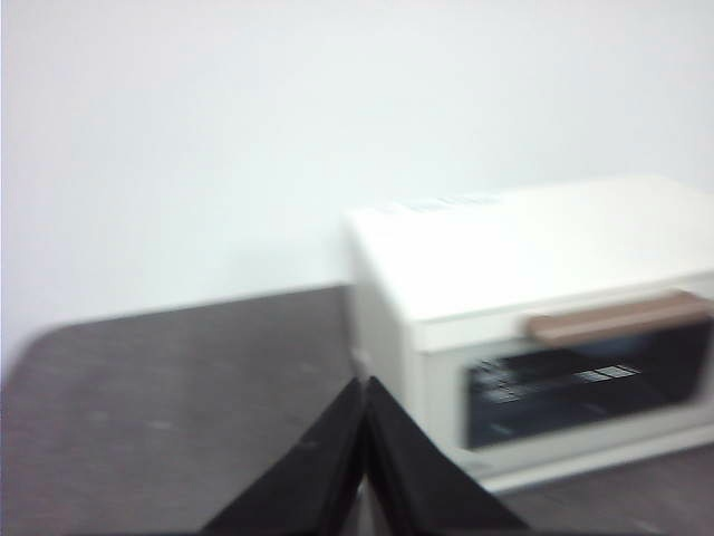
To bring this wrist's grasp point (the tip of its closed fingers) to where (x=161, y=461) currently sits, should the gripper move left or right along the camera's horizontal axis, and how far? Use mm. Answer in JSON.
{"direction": "left", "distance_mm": 198}

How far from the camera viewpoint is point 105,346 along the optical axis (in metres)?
0.67

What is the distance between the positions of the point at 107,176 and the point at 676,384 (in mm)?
664

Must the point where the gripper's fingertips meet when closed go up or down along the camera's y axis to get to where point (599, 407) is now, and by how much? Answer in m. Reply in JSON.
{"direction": "down", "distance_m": 0.084}

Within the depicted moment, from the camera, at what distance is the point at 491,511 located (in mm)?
67

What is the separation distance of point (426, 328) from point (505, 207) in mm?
216

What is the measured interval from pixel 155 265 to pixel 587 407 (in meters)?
0.57

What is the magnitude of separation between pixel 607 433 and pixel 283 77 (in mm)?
531

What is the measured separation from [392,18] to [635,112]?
39.5cm

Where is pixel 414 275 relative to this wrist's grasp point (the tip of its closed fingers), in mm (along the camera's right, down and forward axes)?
(36, -25, 259)

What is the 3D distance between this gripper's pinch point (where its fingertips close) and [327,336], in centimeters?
55.5

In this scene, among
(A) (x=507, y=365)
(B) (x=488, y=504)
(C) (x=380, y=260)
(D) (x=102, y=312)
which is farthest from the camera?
(D) (x=102, y=312)

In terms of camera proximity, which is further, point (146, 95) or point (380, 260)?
point (146, 95)

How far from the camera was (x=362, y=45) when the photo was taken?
0.64 metres

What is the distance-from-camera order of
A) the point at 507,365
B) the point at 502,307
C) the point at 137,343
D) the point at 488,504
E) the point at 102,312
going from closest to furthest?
the point at 488,504
the point at 502,307
the point at 507,365
the point at 137,343
the point at 102,312

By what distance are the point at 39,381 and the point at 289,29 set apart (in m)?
0.52

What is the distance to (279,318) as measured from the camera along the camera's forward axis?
717 mm

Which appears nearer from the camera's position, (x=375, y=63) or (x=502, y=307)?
(x=502, y=307)

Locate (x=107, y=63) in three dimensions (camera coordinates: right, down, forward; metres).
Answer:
(-0.301, -0.240, 0.596)

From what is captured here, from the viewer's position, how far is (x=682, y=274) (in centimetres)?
36.7

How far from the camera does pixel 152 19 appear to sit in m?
0.59

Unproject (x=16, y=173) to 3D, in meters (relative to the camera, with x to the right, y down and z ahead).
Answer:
(-0.429, -0.117, 0.625)

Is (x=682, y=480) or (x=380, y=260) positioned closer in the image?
(x=380, y=260)

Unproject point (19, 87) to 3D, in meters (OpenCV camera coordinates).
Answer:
(-0.401, -0.210, 0.588)

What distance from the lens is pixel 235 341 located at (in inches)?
26.44

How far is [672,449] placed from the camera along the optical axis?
0.46 metres

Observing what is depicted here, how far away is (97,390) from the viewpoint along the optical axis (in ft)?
1.94
